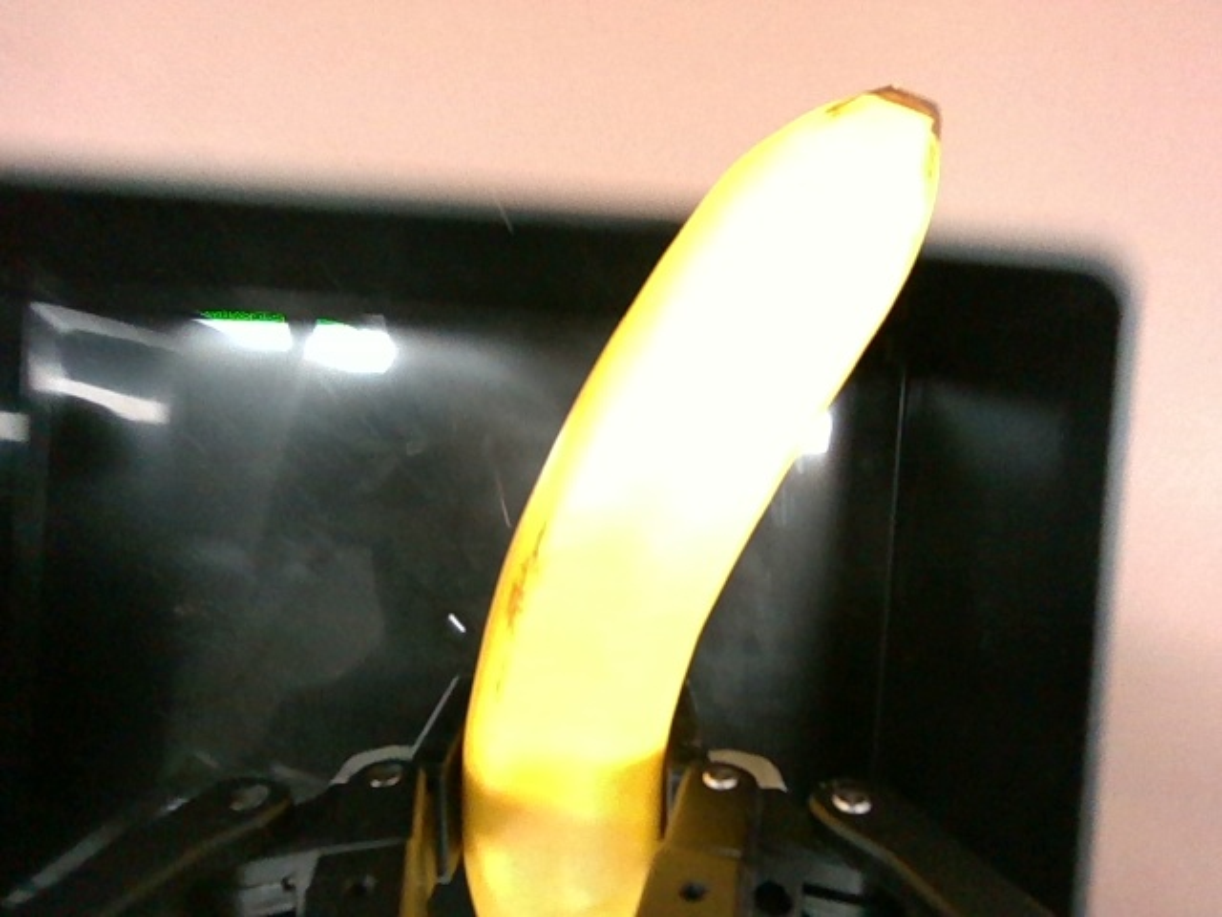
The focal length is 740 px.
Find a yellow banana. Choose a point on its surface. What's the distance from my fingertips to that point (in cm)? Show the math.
Where the fingertips would meet: pixel (570, 746), depth ~ 16.4 cm
Yellow banana: pixel (745, 333), depth ~ 10.3 cm
Ahead = object depth - fingertip depth = 10.3 - 16.4 = -6.1 cm
Right of the fingertips ~ 2.8 cm
Down from the fingertips ~ -8.1 cm
Straight-line distance = sqrt(ahead**2 + right**2 + down**2) = sqrt((-6.1)**2 + 2.8**2 + (-8.1)**2) = 10.5 cm
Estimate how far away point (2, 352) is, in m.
0.242
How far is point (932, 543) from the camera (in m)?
0.232
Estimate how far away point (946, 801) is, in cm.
21.5
